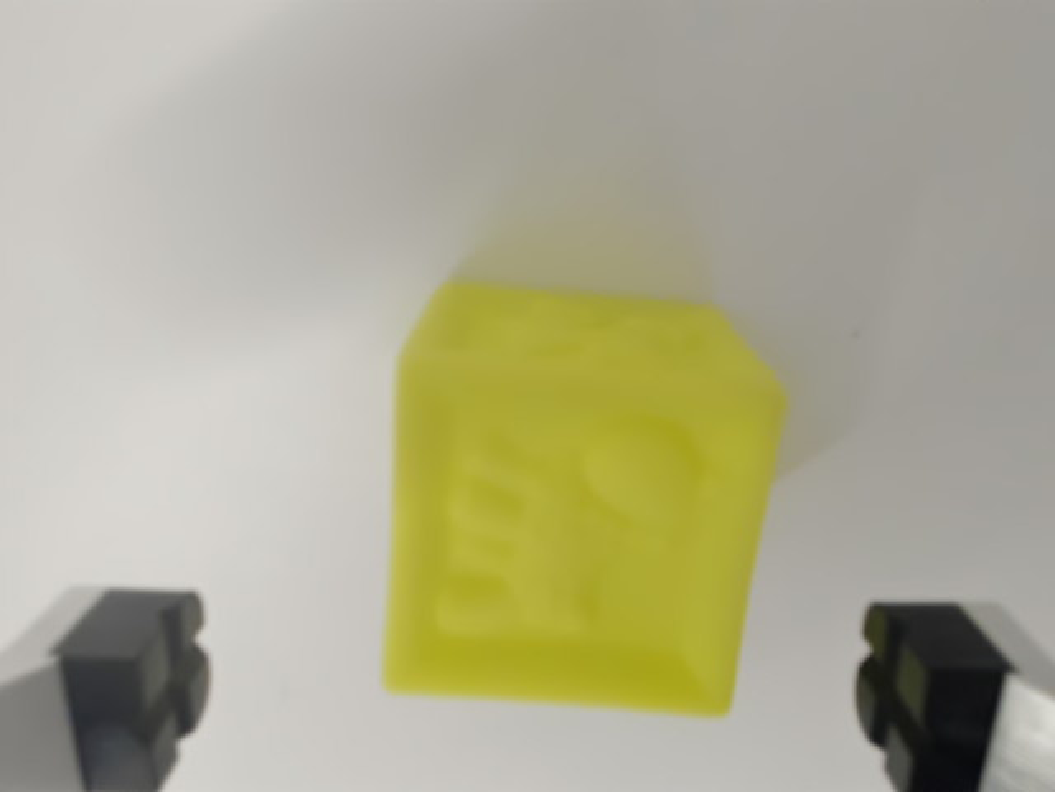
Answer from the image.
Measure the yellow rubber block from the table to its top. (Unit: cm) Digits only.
5.5
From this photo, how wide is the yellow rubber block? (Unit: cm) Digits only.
5.1
